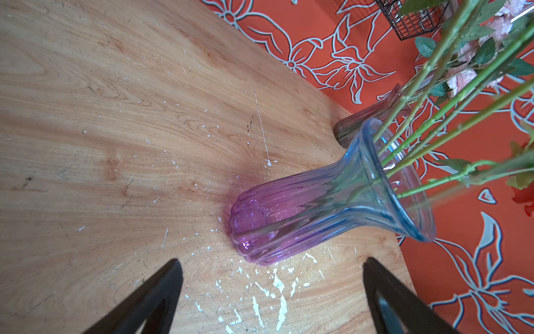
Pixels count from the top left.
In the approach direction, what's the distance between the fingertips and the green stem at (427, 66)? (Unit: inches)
The green stem at (427, 66) is 2.2 in ahead.
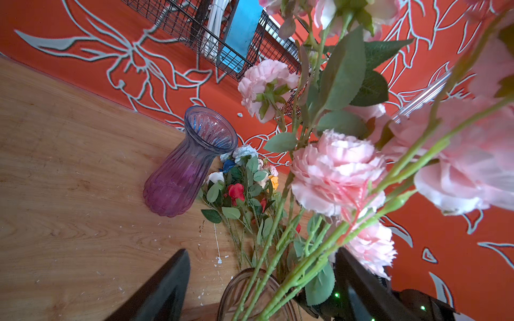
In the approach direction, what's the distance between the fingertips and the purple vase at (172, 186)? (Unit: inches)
The purple vase at (172, 186) is 8.6 in ahead.
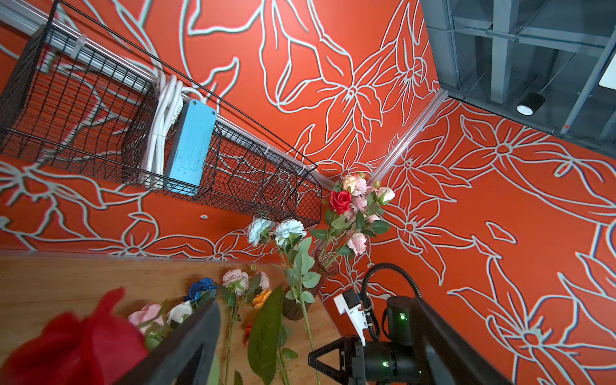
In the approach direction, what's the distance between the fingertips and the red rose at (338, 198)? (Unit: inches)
The red rose at (338, 198) is 15.7 in ahead.
